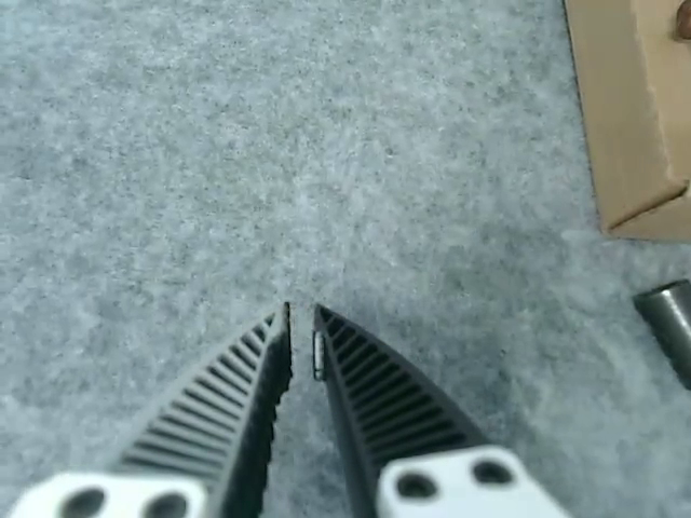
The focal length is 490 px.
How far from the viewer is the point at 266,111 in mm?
174

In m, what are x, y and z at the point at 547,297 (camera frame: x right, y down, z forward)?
(0.072, 0.013, 0.168)

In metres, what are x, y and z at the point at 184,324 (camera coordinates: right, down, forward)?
(-0.048, 0.021, 0.152)

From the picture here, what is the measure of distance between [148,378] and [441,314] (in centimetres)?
9.4

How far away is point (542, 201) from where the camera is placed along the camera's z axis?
177 millimetres

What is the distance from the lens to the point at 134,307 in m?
0.152

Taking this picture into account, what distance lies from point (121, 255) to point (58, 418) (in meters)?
0.050

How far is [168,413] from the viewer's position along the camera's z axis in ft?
0.296

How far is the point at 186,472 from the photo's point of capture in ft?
0.257

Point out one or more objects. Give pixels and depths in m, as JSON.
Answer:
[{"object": "black sleeve", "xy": [669, 325], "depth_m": 0.159}]

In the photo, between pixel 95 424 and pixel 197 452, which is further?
pixel 95 424

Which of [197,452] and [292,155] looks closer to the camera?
[197,452]

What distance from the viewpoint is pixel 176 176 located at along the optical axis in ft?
0.537

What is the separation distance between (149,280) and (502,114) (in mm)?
139

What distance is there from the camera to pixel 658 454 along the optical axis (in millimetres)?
159

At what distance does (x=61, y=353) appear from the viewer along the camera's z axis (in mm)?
147

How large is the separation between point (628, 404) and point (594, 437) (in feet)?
0.056
